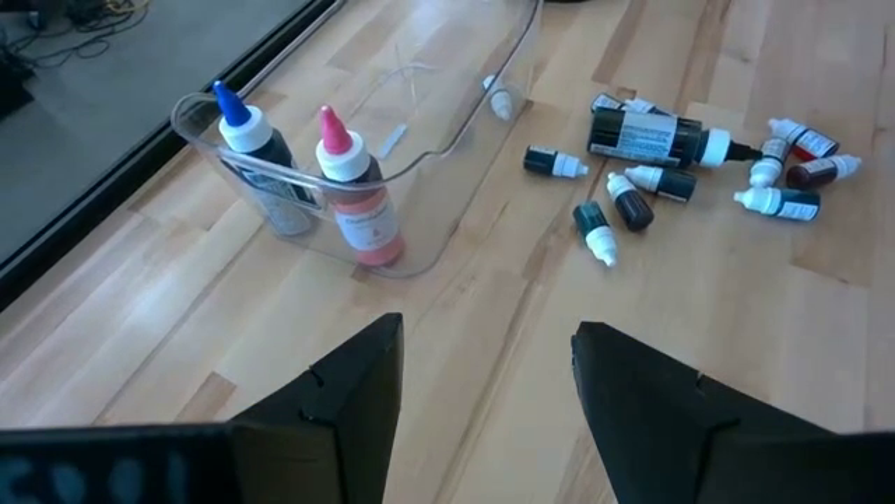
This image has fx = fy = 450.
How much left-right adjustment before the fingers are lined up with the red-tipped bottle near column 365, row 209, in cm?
6.1cm to the left.
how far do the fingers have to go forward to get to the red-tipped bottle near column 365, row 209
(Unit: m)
0.165m more.
